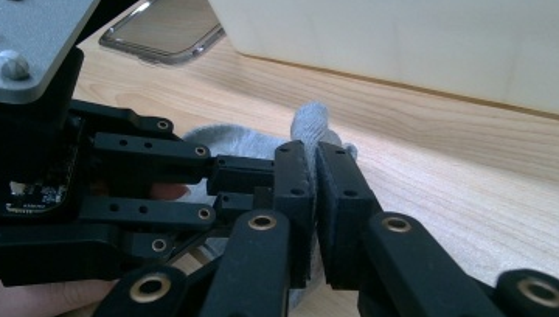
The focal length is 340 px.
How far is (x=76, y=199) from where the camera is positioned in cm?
12.1

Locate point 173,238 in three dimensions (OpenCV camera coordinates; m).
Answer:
(-0.041, 0.031, 0.129)

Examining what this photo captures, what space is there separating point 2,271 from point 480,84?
213mm

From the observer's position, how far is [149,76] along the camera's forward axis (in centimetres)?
33.0

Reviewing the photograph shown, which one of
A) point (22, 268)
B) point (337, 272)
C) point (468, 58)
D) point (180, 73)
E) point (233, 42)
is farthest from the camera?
point (180, 73)

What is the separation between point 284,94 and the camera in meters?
0.25

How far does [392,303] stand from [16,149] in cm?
11.1

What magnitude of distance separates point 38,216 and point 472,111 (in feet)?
0.67

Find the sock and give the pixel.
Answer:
(311, 118)

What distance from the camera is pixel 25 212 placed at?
107 mm

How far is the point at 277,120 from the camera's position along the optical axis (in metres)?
0.23

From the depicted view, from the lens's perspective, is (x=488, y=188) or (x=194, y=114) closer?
(x=488, y=188)

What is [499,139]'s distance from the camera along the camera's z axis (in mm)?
169

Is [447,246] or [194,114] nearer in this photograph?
[447,246]

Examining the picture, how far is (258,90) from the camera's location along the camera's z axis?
25.9 cm

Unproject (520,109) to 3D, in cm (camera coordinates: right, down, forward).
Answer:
(12.7, -2.6, 17.5)

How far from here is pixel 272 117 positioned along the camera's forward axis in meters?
0.23

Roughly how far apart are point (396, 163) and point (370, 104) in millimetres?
50
